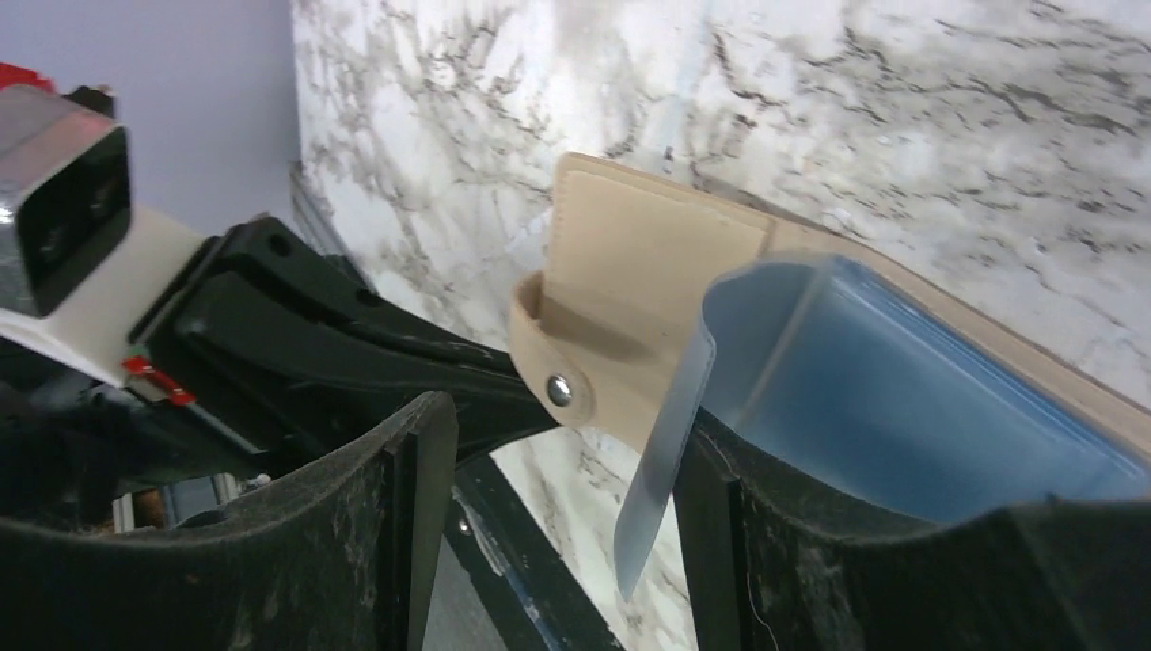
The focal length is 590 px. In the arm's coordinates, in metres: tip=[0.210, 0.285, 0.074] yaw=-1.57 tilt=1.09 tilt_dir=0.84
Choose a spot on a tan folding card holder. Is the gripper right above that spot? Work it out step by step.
Tan folding card holder: at (649, 238)
Spot straight below the gripper: (668, 375)
Error right in the picture: about -0.003 m
Error up in the picture: about 0.040 m
Picture right, in the arm's axes = (cos(yaw), sin(yaw)) = (cos(-1.57), sin(-1.57)) = (0.001, -1.000)
Picture up, in the arm's axes = (-sin(yaw), cos(yaw)) = (1.000, 0.001)
Move = error right * picture right + error up * picture up = -0.003 * (0.001, -1.000) + 0.040 * (1.000, 0.001) = (0.040, 0.003) m
Target = tip + move = (0.210, 0.285) + (0.040, 0.003) = (0.250, 0.288) m
Length of the move = sqrt(0.040^2 + 0.003^2) = 0.040 m
Lined up (within 0.02 m)? 0.040 >= 0.02, so no
